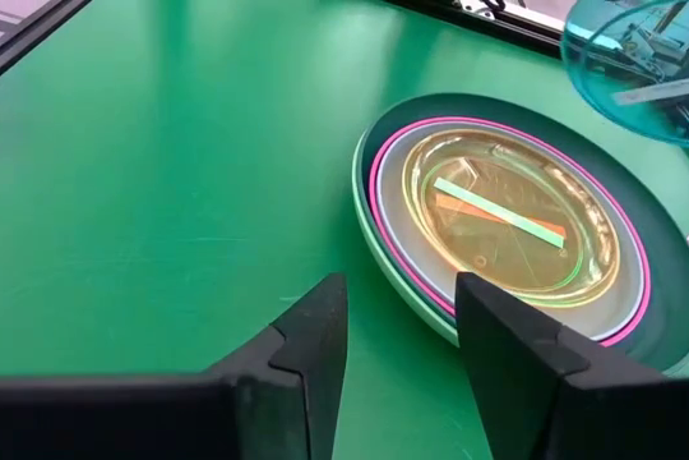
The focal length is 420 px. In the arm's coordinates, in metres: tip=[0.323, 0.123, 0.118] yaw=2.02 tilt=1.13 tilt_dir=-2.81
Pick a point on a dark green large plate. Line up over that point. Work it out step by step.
Dark green large plate: pixel (659, 344)
Where the gripper would land: (318, 438)
Gap right in the picture ≈ 0.183 m
Gap up in the picture ≈ 0.052 m
Picture right, in the arm's axes = (cos(yaw), sin(yaw)) = (cos(2.02), sin(2.02)) = (-0.434, 0.901)
Picture up, in the arm's axes = (-sin(yaw), cos(yaw)) = (-0.901, -0.434)
Move = gap right × picture right + gap up × picture up = 0.183 × (-0.434, 0.901) + 0.052 × (-0.901, -0.434) = (-0.126, 0.142) m
Goal = tip + move = (0.323, 0.123) + (-0.126, 0.142) = (0.197, 0.265) m
Distance to move = √((-0.126)² + 0.142²) = 0.190 m
Lined up to begin with (within 0.02 m)? 0.190 ≥ 0.02, so no
